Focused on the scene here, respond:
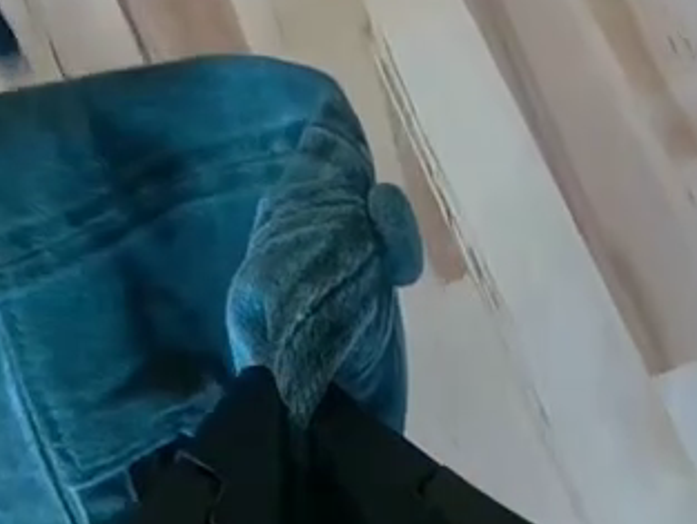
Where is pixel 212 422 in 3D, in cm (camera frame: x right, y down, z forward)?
(-1.6, 1.9, 8.5)

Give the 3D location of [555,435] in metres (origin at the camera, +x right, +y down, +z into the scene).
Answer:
(0.071, 0.061, 0.264)

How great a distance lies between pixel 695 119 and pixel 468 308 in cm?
11.9

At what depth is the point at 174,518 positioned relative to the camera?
60 millimetres

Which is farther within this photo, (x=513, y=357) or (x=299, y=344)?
(x=513, y=357)

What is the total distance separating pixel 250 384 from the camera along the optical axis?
9.8 centimetres

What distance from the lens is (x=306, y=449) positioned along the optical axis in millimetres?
85

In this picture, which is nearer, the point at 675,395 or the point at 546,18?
the point at 675,395

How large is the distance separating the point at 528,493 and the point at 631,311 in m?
0.077

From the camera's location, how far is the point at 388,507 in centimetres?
6.7

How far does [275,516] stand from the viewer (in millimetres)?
63

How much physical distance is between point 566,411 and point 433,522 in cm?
21.5

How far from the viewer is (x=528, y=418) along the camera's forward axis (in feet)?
0.868

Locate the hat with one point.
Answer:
[168, 279]

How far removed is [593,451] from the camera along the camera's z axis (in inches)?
10.36

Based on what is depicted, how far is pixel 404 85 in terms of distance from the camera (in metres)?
0.299

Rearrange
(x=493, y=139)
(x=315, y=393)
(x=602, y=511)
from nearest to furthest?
(x=315, y=393)
(x=602, y=511)
(x=493, y=139)
